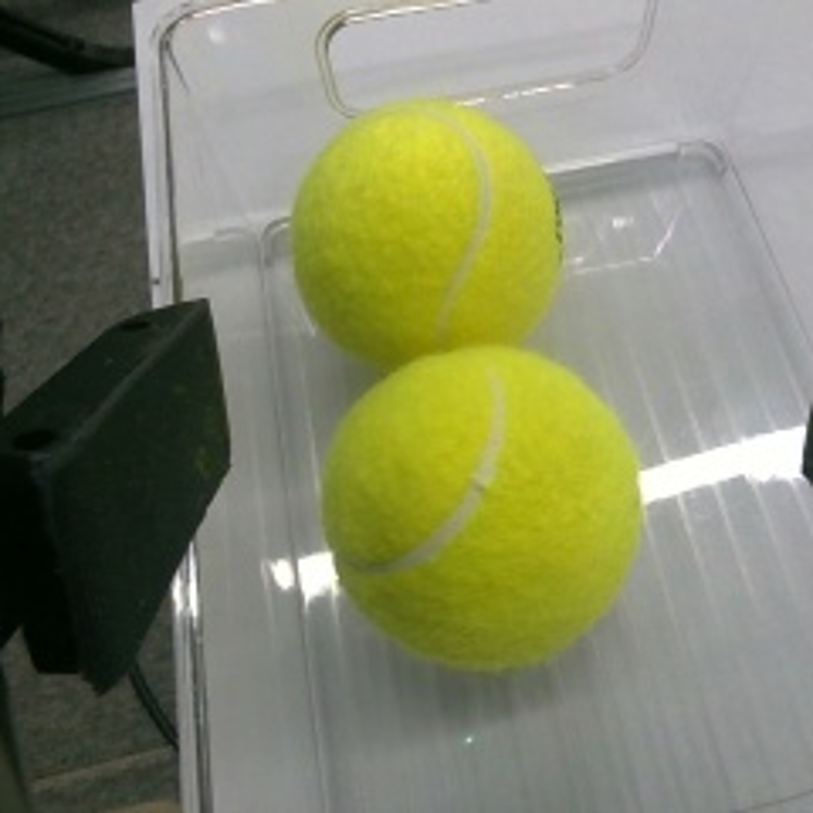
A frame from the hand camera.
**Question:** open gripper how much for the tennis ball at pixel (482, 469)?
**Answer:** The real width of the tennis ball at pixel (482, 469) is roughly 6.2 cm.

